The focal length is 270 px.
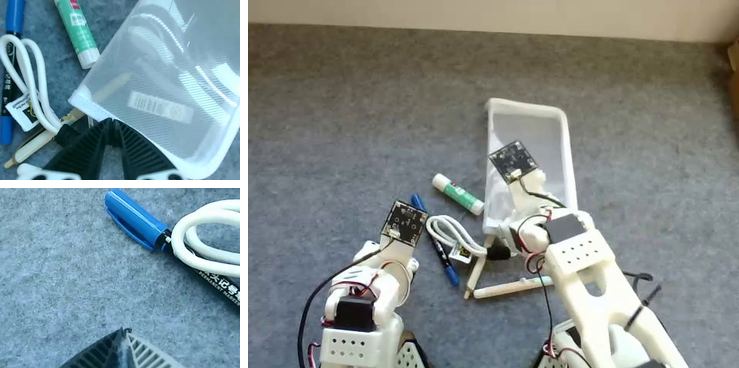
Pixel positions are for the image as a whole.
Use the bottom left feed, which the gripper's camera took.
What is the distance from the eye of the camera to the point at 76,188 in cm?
16.9

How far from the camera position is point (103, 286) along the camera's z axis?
0.15 meters

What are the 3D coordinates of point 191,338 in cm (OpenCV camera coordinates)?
(3.5, 3.0, 13.3)

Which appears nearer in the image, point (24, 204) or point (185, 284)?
point (185, 284)

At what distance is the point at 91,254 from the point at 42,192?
0.174ft

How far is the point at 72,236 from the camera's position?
16.3cm

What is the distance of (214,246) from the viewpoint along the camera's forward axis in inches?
5.73

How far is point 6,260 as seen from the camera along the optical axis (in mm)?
172

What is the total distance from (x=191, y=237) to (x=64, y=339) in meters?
0.09

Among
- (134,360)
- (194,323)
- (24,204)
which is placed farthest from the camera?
(24,204)

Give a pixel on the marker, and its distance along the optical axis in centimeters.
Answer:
(216, 285), 13.4 centimeters

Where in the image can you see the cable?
(231,256)

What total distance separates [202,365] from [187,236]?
0.215 ft

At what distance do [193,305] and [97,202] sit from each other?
82 mm

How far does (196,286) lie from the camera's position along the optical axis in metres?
0.14

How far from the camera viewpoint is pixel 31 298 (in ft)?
0.53

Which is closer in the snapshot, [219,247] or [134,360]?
[134,360]

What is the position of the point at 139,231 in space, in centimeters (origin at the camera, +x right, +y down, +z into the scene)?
(1.1, -2.6, 15.1)

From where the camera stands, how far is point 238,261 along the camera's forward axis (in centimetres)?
13.5
